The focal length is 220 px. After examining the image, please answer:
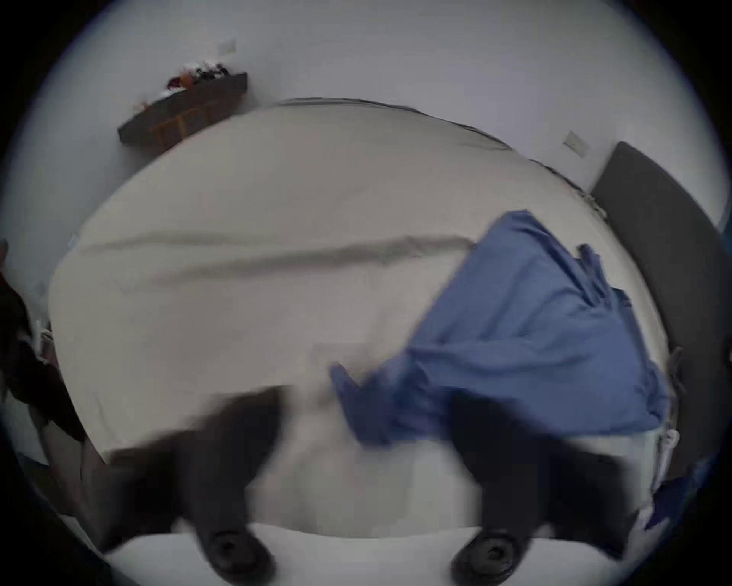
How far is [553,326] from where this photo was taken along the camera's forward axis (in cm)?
19.1

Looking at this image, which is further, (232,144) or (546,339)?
(232,144)

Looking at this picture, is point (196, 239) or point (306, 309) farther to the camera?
point (196, 239)

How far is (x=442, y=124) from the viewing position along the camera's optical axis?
779mm

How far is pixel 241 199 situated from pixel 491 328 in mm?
371

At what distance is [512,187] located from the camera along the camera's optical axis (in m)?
0.438

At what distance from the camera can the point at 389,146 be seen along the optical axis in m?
0.448

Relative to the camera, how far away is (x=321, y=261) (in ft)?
0.721

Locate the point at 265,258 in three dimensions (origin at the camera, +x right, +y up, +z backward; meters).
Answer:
(-0.108, 0.038, -0.215)

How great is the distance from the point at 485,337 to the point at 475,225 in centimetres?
19.2

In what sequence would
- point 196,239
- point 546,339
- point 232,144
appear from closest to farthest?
point 546,339, point 196,239, point 232,144

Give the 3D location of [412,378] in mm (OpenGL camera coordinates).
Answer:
(36, -65, -156)

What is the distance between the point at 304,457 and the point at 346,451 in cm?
3.2

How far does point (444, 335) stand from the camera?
0.599ft

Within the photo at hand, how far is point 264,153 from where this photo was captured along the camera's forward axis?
0.383m

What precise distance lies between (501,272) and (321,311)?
21.0 cm

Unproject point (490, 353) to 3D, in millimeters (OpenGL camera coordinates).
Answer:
(110, -53, -167)

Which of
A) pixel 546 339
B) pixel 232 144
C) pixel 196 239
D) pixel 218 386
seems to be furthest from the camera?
pixel 232 144

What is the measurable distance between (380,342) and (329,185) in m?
0.256

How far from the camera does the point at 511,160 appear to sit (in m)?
0.638

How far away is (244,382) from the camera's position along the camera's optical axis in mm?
146

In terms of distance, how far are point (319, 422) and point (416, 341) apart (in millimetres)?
102

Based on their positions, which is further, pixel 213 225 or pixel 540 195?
pixel 540 195
